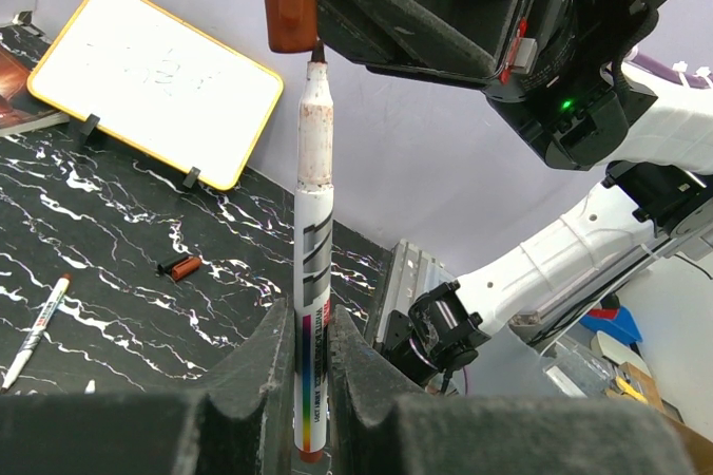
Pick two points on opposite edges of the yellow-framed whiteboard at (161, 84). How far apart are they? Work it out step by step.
Real size ≈ 29.9 cm
Endpoints: (60, 33), (259, 134)
Size in the image = sqrt((259 - 60)^2 + (134 - 33)^2) = 223 px
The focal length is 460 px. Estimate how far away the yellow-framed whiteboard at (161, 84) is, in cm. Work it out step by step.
Distance from the camera = focal length * real size / size in the image = 460 * 29.9 / 223 = 61.7 cm
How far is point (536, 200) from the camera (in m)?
0.716
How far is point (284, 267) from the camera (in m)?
0.637
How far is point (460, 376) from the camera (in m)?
0.656
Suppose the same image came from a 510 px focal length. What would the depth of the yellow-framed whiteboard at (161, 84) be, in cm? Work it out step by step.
Distance from the camera = focal length * real size / size in the image = 510 * 29.9 / 223 = 68.4 cm
